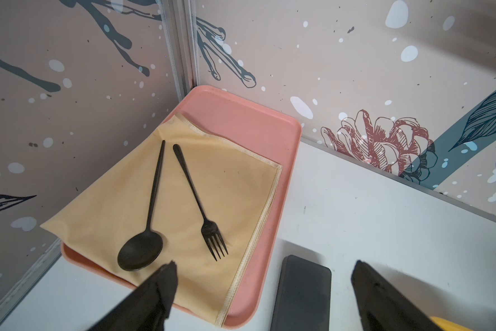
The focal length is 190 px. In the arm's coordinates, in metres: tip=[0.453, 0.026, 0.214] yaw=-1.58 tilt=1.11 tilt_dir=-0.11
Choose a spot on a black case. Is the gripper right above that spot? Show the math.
Black case: at (302, 294)
Spot straight below the gripper: (235, 295)
Error right in the image ≈ 0.086 m
Error up in the image ≈ 0.002 m
Image right, in the arm's axes = (cos(yaw), sin(yaw)) = (cos(-1.58), sin(-1.58)) = (-0.009, -1.000)
Image up, in the arm's axes = (-sin(yaw), cos(yaw)) = (1.000, -0.009)
Move = error right × image right + error up × image up = 0.086 × (-0.009, -1.000) + 0.002 × (1.000, -0.009) = (0.001, -0.086) m
Target = tip + move = (0.453, 0.026) + (0.001, -0.086) = (0.454, -0.060) m
Distance to move = √(0.001² + (-0.086)²) = 0.086 m
Lined up (within 0.02 m)? 0.086 ≥ 0.02, so no
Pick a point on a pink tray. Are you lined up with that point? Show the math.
Pink tray: at (255, 122)
Spot straight below the gripper: (235, 295)
Error right in the image ≈ 0.015 m
Error up in the image ≈ 0.310 m
Image right, in the arm's axes = (cos(yaw), sin(yaw)) = (cos(-1.58), sin(-1.58)) = (-0.009, -1.000)
Image up, in the arm's axes = (-sin(yaw), cos(yaw)) = (1.000, -0.009)
Move = error right × image right + error up × image up = 0.015 × (-0.009, -1.000) + 0.310 × (1.000, -0.009) = (0.310, -0.018) m
Target = tip + move = (0.453, 0.026) + (0.310, -0.018) = (0.763, 0.008) m
Distance to move = √(0.310² + (-0.018)²) = 0.311 m
Lined up (within 0.02 m)? 0.311 ≥ 0.02, so no
